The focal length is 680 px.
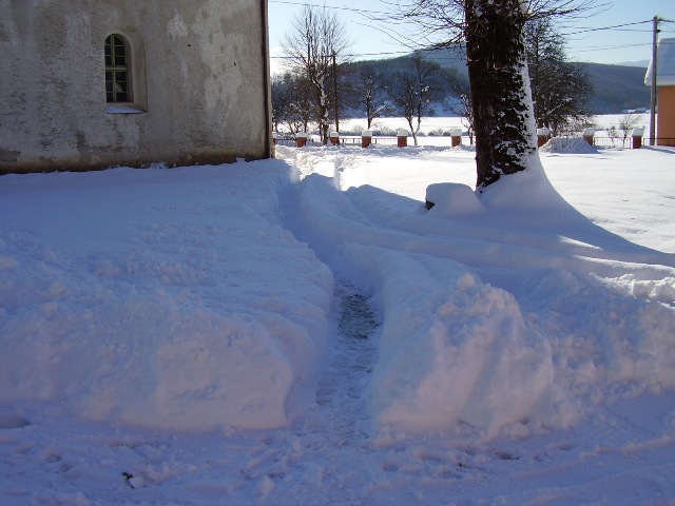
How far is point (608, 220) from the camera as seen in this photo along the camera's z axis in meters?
8.65

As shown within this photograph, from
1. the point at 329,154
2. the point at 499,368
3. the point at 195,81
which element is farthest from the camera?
the point at 329,154

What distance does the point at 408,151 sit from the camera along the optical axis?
86.3 ft

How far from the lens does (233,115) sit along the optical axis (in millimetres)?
15289

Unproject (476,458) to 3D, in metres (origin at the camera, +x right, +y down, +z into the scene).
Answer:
(0.79, 1.17, 3.88)

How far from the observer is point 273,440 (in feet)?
13.3

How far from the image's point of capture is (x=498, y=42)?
29.8 ft

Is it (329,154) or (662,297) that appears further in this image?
(329,154)

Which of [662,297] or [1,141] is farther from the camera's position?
[1,141]

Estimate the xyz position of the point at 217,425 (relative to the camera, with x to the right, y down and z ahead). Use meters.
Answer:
(-0.73, 1.05, 4.15)

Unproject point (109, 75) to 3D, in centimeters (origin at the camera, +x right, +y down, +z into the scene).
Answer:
(-463, -361, 1378)

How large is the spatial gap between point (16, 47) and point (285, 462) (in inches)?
422

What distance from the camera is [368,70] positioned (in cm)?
7144

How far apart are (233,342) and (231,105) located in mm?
11447

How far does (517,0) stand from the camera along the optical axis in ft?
29.3

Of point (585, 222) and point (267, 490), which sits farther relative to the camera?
point (585, 222)

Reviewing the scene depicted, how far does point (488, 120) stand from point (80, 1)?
802 cm

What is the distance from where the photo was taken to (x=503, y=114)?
9.24 m

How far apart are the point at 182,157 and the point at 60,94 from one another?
2.82 metres

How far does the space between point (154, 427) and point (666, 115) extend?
37.3 meters

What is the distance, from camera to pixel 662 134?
116 feet

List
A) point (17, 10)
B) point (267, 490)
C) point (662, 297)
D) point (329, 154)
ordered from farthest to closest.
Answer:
point (329, 154) > point (17, 10) > point (662, 297) > point (267, 490)

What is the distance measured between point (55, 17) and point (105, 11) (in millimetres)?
1024
